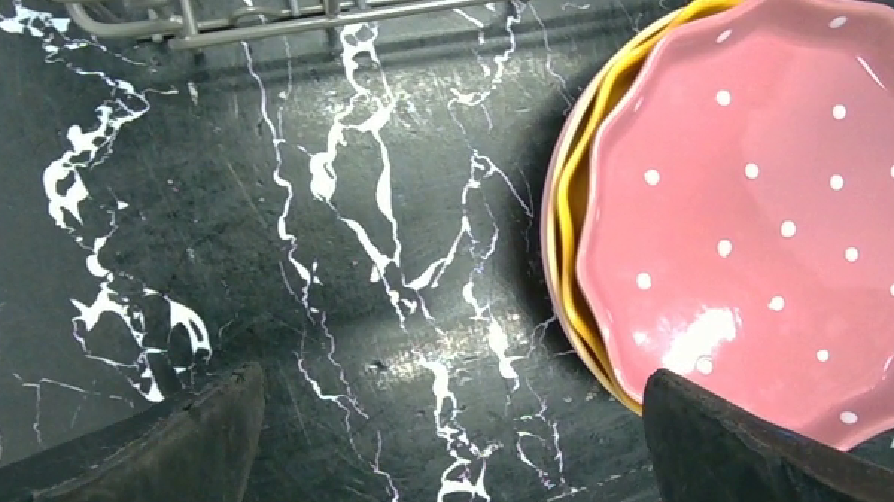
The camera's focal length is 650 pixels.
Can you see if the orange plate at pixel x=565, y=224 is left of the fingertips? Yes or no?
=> No
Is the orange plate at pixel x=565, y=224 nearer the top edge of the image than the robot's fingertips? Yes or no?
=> Yes
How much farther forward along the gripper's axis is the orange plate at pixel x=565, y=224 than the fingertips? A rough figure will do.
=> 11 centimetres
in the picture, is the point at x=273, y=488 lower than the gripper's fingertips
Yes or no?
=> Yes
